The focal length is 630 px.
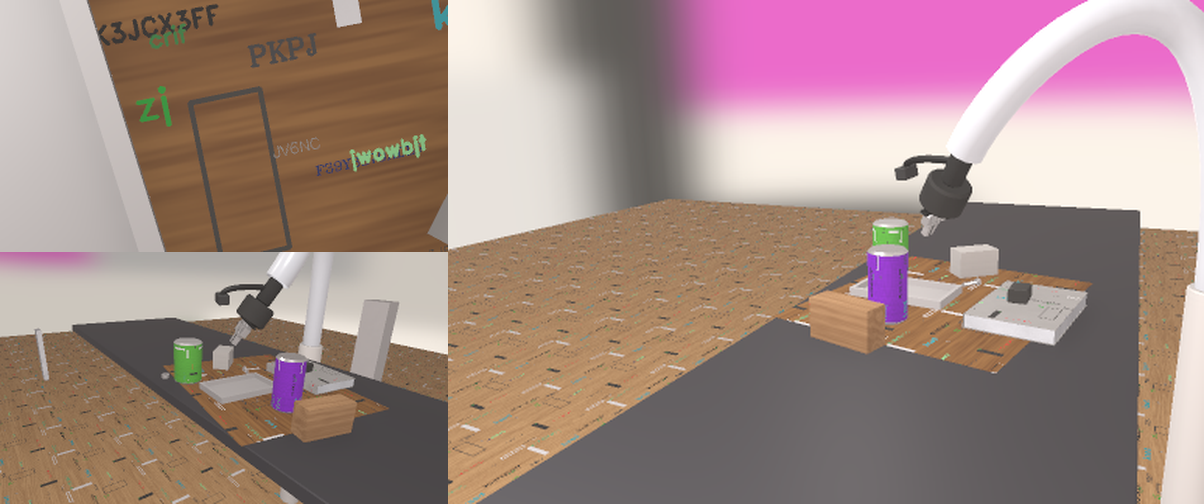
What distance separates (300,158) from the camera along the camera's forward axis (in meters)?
0.215

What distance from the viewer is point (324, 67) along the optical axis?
214 mm

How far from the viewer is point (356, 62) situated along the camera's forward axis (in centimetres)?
21.5

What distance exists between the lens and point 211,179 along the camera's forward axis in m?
0.211

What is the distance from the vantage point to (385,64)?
216 millimetres

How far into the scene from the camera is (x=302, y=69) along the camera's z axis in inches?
8.37

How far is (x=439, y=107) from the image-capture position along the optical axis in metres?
0.220

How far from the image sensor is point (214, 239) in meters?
0.213

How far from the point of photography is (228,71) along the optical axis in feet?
0.686
